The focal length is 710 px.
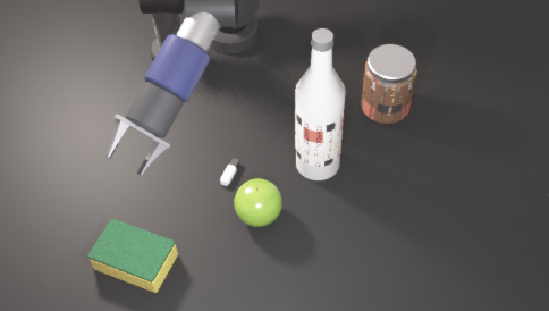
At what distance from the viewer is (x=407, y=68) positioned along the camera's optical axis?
3.905 feet

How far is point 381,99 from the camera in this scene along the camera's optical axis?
48.05 inches

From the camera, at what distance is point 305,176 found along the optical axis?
1209 mm

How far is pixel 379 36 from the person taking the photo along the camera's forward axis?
1408 mm

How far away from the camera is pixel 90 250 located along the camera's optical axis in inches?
44.89

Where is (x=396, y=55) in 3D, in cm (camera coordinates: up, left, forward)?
(17.2, -20.9, 121.0)

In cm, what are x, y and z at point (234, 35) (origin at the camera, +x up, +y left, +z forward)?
(23.1, 7.7, 136.9)

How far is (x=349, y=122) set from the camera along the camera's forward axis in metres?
1.280

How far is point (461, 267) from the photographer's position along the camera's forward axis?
1103 mm

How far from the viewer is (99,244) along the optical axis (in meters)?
1.099

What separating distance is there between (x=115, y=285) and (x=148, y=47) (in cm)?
51.0

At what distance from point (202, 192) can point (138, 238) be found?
14.5 centimetres

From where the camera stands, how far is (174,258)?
111.7 cm

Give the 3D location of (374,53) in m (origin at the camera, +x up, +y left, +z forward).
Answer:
(0.174, -0.173, 1.212)
